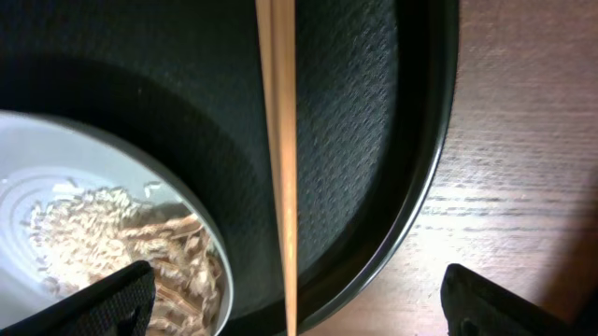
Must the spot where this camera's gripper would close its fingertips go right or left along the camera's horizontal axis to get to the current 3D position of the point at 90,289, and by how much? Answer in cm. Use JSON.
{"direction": "left", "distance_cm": 4.9}

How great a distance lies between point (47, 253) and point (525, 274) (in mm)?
292

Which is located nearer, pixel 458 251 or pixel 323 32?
pixel 323 32

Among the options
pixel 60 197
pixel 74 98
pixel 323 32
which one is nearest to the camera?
pixel 323 32

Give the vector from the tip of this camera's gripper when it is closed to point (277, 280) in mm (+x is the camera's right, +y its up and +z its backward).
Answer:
(-11, -36, -94)

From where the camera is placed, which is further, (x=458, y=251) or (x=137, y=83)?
(x=458, y=251)

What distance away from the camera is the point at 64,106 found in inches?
5.66

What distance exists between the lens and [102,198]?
0.533 ft

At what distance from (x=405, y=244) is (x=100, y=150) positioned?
0.558 ft

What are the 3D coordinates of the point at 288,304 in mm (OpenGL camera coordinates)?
(-5, -77, -170)

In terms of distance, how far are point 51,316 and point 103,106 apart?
0.11 m

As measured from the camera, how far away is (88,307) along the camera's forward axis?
66 mm

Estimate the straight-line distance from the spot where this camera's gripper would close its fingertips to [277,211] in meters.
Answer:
0.07

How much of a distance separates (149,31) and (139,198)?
3.30 inches

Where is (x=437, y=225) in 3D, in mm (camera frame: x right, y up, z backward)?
(78, -32, -166)

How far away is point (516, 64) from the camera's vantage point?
126 mm

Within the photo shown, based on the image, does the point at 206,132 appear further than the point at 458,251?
No

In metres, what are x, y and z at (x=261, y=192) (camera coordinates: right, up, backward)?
(-0.018, -0.014, -0.160)

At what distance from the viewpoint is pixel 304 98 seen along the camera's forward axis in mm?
134

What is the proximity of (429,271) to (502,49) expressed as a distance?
0.13 m

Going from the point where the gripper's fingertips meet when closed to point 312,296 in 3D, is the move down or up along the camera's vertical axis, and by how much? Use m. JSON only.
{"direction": "down", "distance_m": 0.042}

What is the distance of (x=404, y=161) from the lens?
141mm

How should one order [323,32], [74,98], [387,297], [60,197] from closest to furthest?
1. [323,32]
2. [74,98]
3. [60,197]
4. [387,297]

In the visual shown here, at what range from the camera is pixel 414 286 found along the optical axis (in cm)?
18.9

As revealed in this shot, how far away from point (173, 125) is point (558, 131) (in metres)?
0.18

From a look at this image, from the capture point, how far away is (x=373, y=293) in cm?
19.4

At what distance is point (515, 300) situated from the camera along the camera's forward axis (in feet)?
0.22
